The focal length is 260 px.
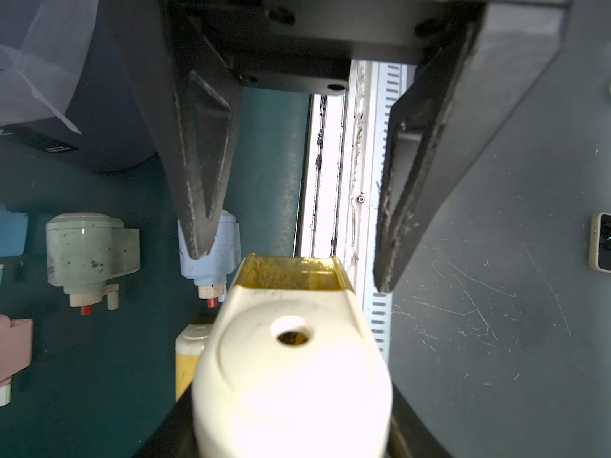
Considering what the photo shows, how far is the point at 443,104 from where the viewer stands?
0.062 meters

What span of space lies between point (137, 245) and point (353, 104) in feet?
1.082

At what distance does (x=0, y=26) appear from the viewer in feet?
0.348

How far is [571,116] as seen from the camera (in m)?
0.400

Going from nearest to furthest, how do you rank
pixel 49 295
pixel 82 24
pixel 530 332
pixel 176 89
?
pixel 176 89 < pixel 82 24 < pixel 49 295 < pixel 530 332

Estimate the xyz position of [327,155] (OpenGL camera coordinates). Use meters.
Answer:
(0.028, 0.095, -0.350)

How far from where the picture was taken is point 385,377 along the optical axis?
0.206 ft

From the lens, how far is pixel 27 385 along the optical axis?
0.943ft

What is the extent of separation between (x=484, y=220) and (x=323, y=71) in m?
0.370

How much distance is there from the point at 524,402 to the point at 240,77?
0.504m

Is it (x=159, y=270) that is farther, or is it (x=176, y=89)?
(x=159, y=270)

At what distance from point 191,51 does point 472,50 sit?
0.066 meters

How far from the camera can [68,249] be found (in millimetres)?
221

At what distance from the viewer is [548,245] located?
1.269 feet

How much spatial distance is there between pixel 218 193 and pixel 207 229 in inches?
0.56

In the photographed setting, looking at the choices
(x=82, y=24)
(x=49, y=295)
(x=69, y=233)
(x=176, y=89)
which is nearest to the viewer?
(x=176, y=89)

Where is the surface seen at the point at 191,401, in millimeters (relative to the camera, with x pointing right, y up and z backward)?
(-27, -39, -61)

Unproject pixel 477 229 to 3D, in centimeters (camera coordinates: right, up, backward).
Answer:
(23.6, 0.0, -37.3)

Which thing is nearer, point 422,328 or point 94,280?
point 94,280

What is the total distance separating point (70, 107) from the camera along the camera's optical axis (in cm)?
16.5

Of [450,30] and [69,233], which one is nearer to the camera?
[450,30]

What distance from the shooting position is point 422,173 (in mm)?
71

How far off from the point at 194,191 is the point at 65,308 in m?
0.350
